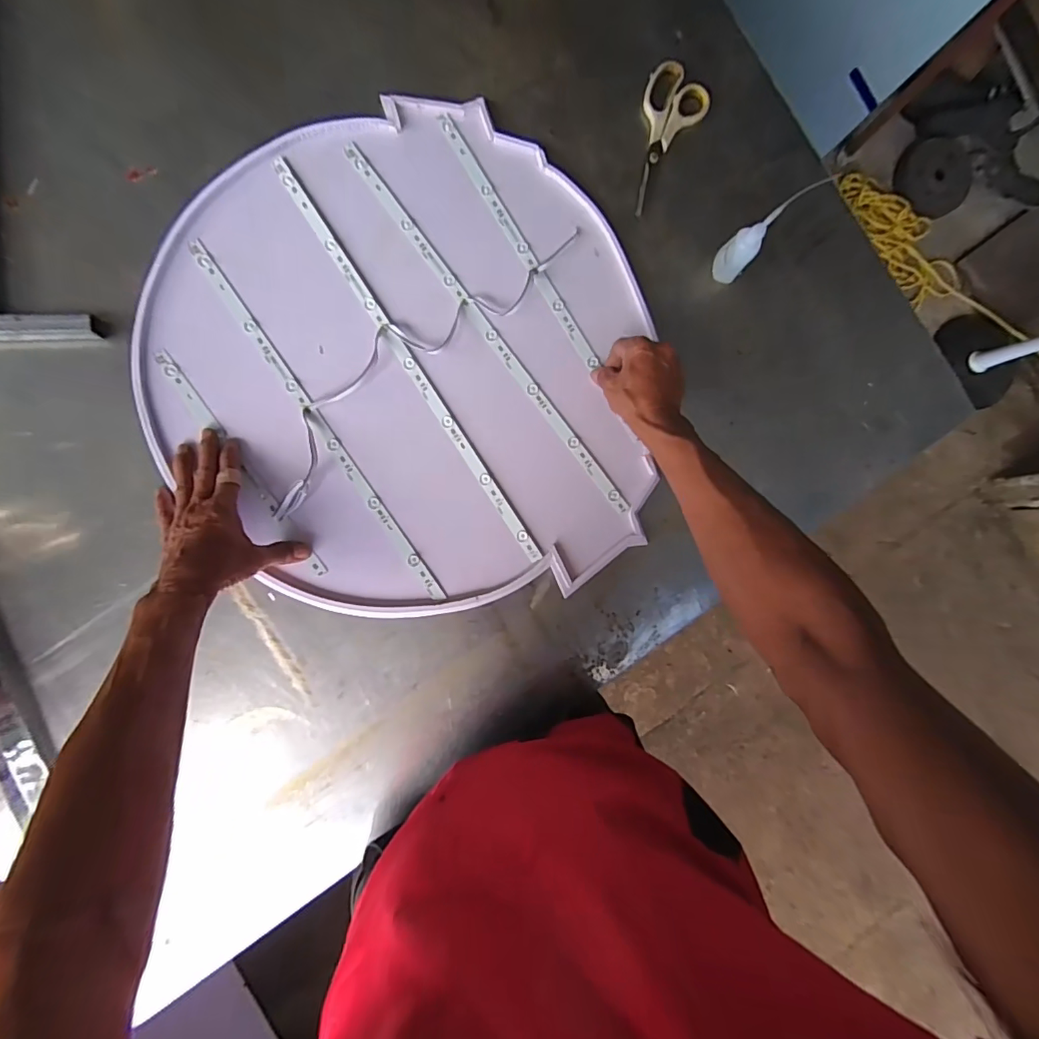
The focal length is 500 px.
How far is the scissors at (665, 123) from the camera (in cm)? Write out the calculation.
Opposite edges: (710, 94), (635, 212)
Physical size across the line of sight ≈ 16.8 cm
Apparent size = √((710 − 635)² + (212 − 94)²) = 140 px
Depth = focal length × physical size ÷ apparent size = 500 × 16.8 ÷ 140 = 60.0 cm
